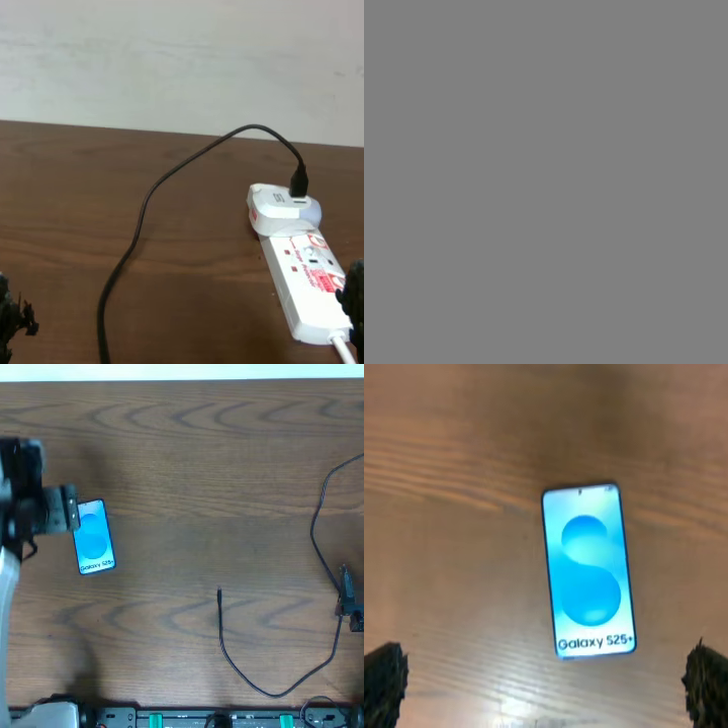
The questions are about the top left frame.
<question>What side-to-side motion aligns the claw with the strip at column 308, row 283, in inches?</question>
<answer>right: 4.9 inches</answer>
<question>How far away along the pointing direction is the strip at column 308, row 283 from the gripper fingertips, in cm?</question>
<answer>15.6 centimeters</answer>
